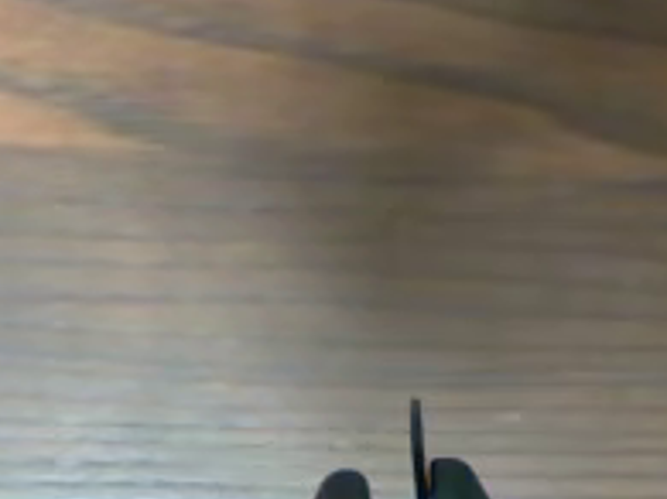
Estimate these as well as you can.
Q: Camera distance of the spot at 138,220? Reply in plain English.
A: In camera coordinates, the spot at 138,220 has a depth of 0.199 m.
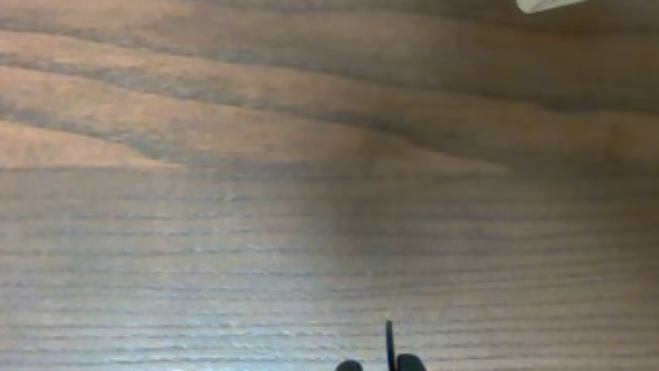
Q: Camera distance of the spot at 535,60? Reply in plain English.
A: In camera coordinates, the spot at 535,60 has a depth of 0.199 m.
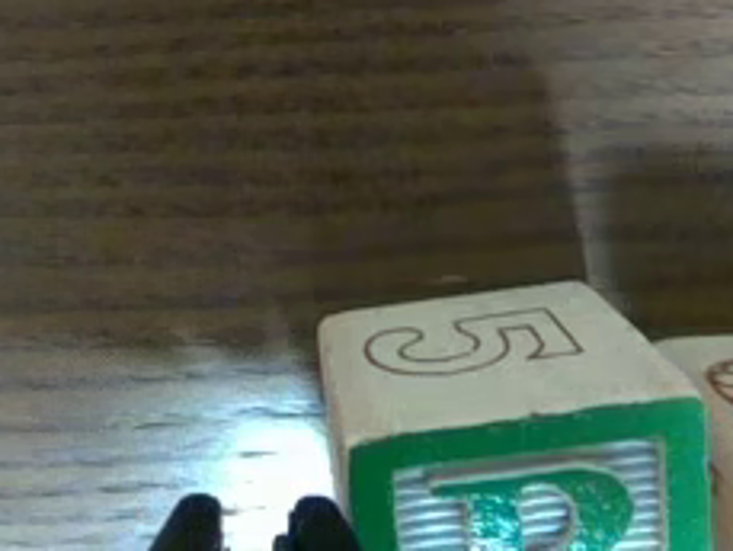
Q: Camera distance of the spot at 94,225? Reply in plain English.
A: In camera coordinates, the spot at 94,225 has a depth of 0.109 m.
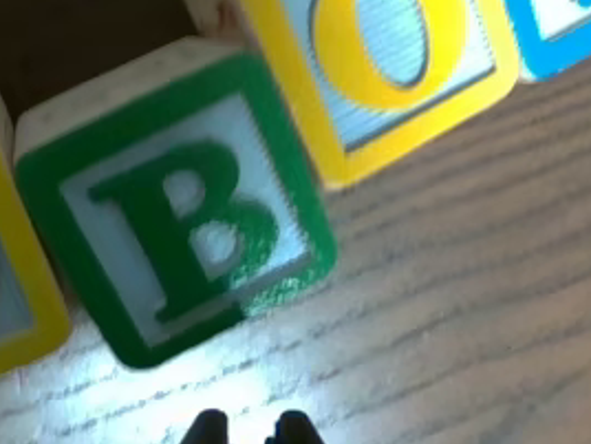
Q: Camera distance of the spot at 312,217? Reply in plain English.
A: In camera coordinates, the spot at 312,217 has a depth of 0.085 m.
